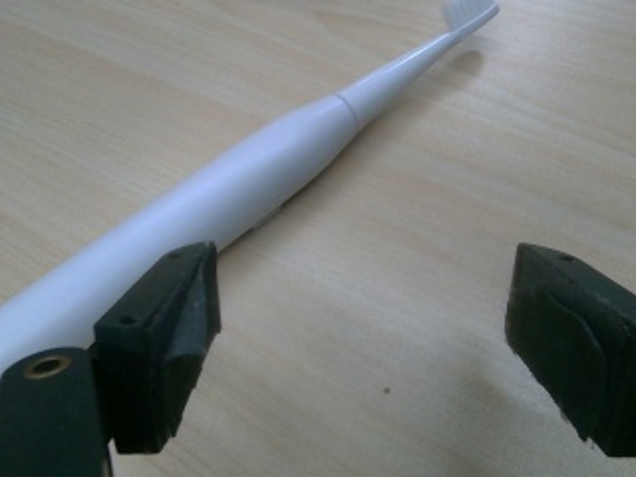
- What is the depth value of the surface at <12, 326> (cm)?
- 12 centimetres
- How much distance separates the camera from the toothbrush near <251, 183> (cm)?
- 14 centimetres
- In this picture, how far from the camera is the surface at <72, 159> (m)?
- 0.18 metres
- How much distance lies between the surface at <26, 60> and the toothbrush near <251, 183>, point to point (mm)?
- 152 millimetres
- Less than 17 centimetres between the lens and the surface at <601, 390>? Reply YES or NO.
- YES
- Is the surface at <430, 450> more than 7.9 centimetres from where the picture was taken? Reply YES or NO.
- YES
